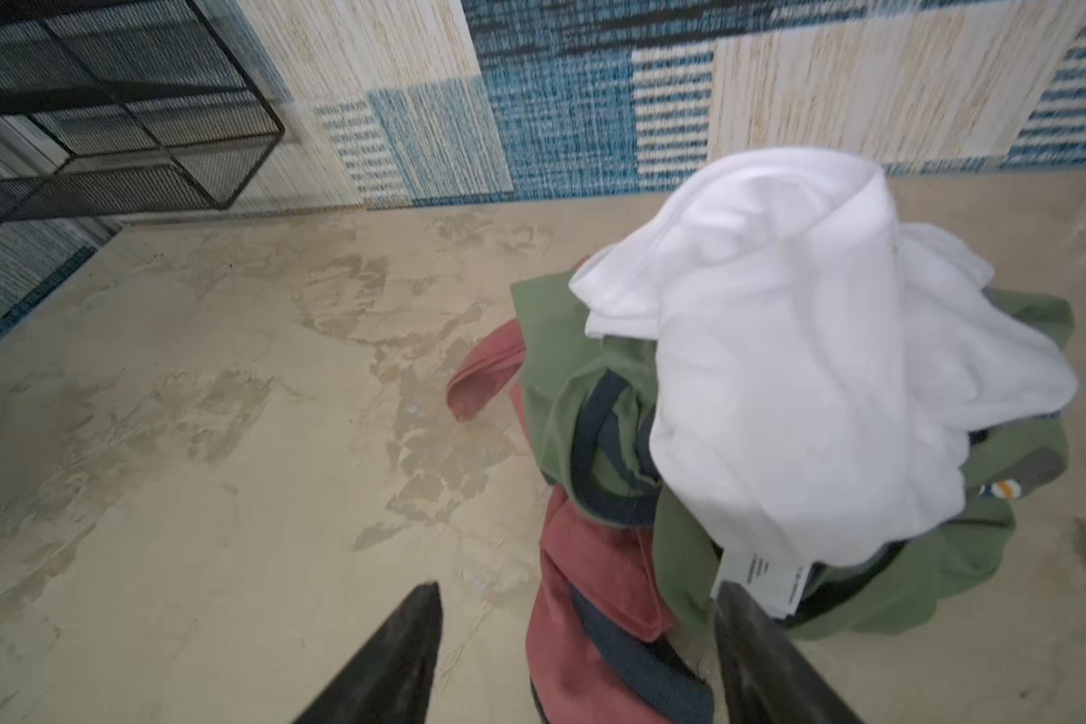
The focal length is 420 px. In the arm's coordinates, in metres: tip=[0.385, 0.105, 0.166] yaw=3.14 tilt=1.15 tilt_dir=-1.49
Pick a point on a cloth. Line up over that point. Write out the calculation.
Cloth: at (838, 351)
Where the gripper would land: (625, 674)
Offset right in the picture: about 0.084 m
Offset up in the picture: about 0.068 m
Picture right, in the arm's axes = (cos(yaw), sin(yaw)) = (cos(3.14), sin(3.14)) = (-1.000, 0.002)
Picture up, in the arm's axes = (-sin(yaw), cos(yaw)) = (-0.002, -1.000)
Move = offset right * picture right + offset up * picture up = 0.084 * (-1.000, 0.002) + 0.068 * (-0.002, -1.000) = (-0.084, -0.068) m
Target = tip + move = (0.385, 0.105) + (-0.084, -0.068) = (0.301, 0.037) m
Distance to move = sqrt((-0.084)^2 + (-0.068)^2) = 0.108 m
Lined up before the move (within 0.02 m)? 0.108 >= 0.02, so no
